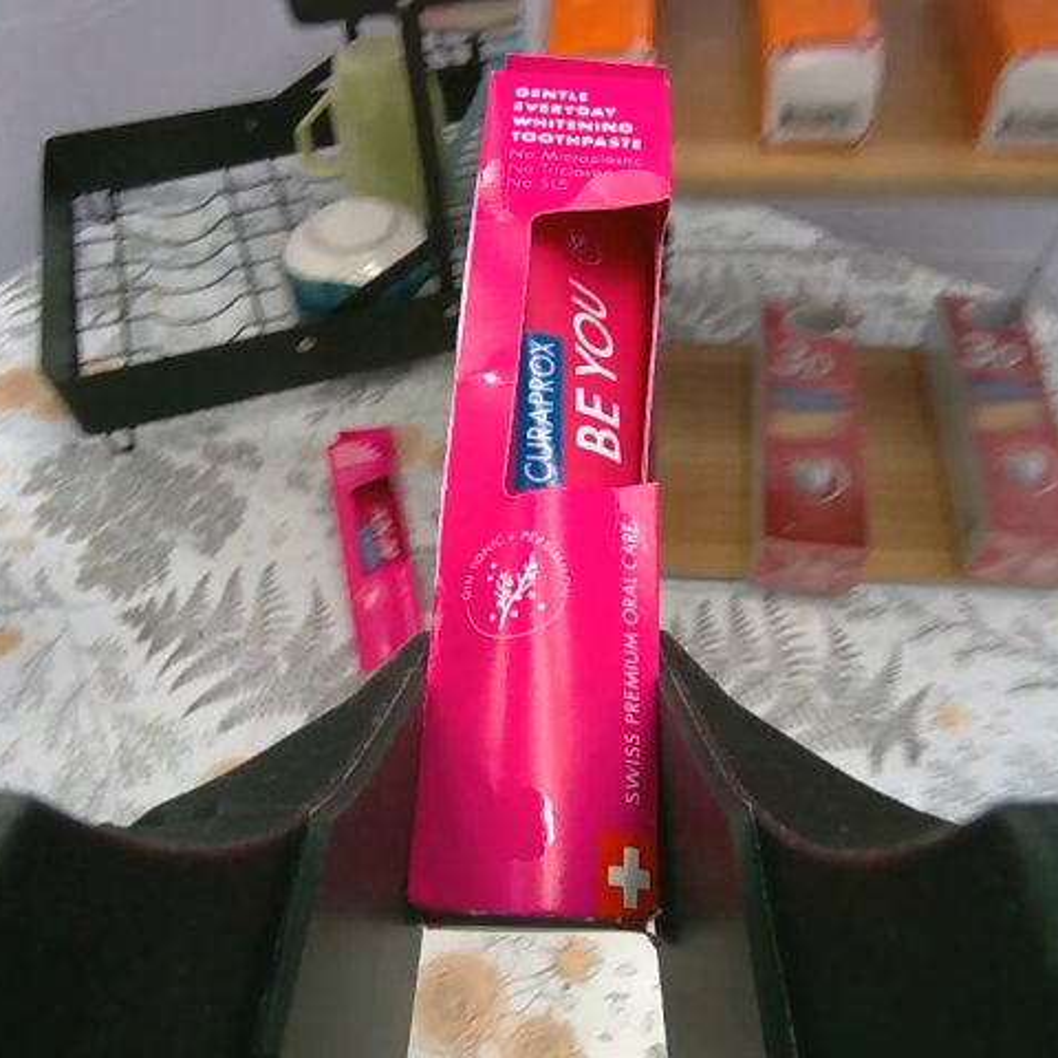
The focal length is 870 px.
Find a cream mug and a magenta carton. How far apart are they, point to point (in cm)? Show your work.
Cream mug: at (369, 89), depth: about 57.8 cm
Magenta carton: at (536, 794), depth: about 11.0 cm
Difference across the image: about 35.6 cm
Depth difference = 57.8 - 11.0 = 46.8 cm
Distance = sqrt(difference across the image^2 + depth difference^2) = sqrt(35.6^2 + 46.8^2) = 58.8 cm
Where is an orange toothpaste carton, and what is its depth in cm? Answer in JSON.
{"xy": [1041, 60], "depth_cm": 26.6}
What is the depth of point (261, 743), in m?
0.440
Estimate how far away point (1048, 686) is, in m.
0.448
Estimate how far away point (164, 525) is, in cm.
52.5
